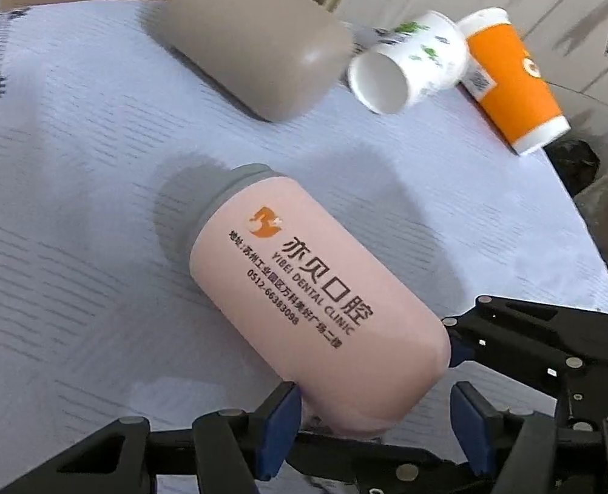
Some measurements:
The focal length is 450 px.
The depth of pixel <360, 167> is 29.3 centimetres.
The depth of pixel <65, 469> is 7.0 centimetres.
In this image, the depth of pixel <284, 333> is roughly 15.6 centimetres.
The distance of pixel <360, 167> from pixel <585, 302> is about 23.2 centimetres.
By my estimate, pixel <526, 266> is 32.1 centimetres from the camera.
Checking pixel <303, 17> against pixel <265, 457>, the one with less depth is pixel <265, 457>.
A straight line from pixel <265, 457> to pixel <65, 469> would be 4.9 centimetres long.
By my estimate, pixel <585, 302> is 33.7 centimetres from the camera.
